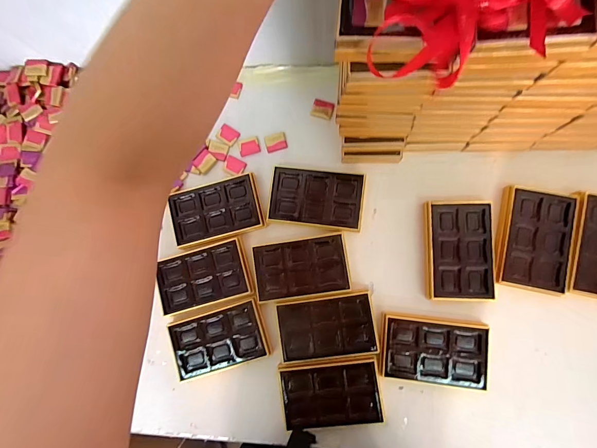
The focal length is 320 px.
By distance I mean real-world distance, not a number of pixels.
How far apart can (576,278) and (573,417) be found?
0.754 feet

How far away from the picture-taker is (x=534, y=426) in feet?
1.738

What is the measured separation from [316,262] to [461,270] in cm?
24.1

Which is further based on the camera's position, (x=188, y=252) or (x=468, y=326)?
(x=188, y=252)

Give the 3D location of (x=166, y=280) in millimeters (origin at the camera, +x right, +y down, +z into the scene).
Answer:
(-242, 103, 587)

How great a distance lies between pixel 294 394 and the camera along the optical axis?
547 mm

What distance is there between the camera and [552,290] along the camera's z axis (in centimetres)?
52.0

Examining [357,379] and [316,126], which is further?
[316,126]

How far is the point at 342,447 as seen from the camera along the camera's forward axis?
0.559 metres

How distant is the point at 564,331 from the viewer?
20.82 inches

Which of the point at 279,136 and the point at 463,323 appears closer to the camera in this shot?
the point at 463,323

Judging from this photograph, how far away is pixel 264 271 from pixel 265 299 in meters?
0.050

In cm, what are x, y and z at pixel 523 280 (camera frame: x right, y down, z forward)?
(36.6, 9.2, 52.1)

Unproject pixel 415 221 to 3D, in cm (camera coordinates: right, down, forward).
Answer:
(21.4, -0.5, 58.6)

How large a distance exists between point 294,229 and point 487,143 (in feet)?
1.193

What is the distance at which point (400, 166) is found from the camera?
1.909 feet

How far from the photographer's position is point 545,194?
53.4 cm

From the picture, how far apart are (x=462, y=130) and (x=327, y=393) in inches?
19.81

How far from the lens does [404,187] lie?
23.09 inches

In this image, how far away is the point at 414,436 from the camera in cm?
54.8

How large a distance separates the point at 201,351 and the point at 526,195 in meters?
0.621
